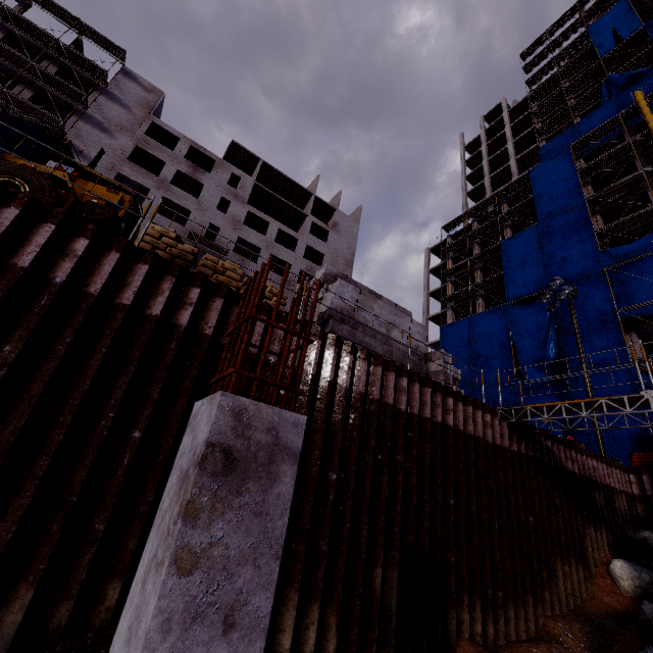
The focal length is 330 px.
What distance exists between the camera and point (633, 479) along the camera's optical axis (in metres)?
16.0

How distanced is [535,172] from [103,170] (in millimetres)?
43771

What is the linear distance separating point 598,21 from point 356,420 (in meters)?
63.2

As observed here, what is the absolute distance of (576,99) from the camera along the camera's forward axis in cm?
4003

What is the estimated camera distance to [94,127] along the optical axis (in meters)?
30.5

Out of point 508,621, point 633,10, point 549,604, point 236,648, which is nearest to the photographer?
point 236,648

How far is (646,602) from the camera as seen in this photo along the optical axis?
9.28 metres

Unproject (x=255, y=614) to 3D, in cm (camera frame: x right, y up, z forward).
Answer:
(-36, -148, 167)

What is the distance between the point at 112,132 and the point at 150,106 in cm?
588

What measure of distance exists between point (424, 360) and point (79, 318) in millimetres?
10130

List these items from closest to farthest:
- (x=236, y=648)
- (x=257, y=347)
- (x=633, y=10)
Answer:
(x=236, y=648) < (x=257, y=347) < (x=633, y=10)

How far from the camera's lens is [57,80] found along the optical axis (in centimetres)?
2847

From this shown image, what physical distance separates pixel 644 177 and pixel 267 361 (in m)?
37.1

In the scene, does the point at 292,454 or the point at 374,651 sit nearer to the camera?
the point at 292,454

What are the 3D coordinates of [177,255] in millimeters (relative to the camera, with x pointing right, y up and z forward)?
(-3548, 1683, 7750)

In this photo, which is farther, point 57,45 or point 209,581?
point 57,45

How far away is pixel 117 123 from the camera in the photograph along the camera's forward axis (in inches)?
1256

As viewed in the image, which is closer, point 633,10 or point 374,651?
point 374,651

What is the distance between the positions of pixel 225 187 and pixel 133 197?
3054 cm

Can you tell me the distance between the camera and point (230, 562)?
168cm

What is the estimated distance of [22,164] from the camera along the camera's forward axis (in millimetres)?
7484

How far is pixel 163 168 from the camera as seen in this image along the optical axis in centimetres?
3322

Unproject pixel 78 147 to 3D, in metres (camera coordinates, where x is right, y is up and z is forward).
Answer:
(-22.17, 15.98, 29.14)
